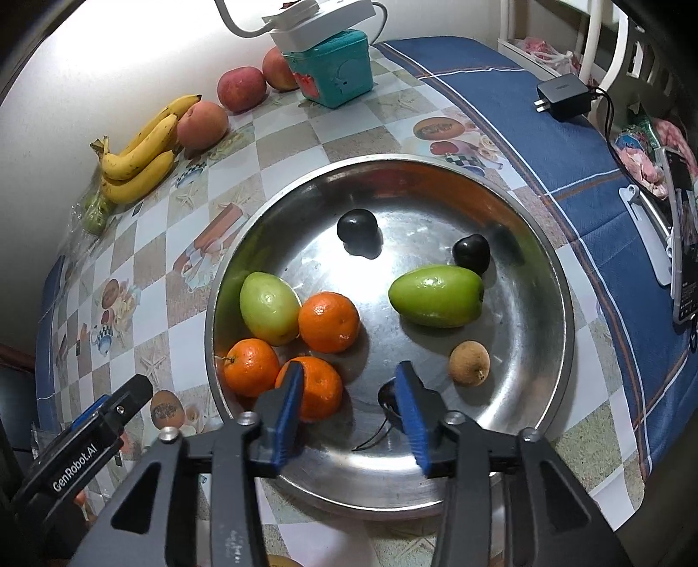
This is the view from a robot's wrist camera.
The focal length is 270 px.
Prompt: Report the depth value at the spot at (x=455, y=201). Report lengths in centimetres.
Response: 17.1

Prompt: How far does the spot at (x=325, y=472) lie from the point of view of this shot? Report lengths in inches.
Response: 5.5

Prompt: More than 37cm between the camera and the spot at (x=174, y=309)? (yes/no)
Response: no

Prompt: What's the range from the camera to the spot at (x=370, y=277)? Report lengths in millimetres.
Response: 185

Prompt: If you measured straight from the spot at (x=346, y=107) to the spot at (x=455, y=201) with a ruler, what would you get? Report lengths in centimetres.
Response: 18.7

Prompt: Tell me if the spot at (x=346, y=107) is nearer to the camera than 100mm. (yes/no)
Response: no

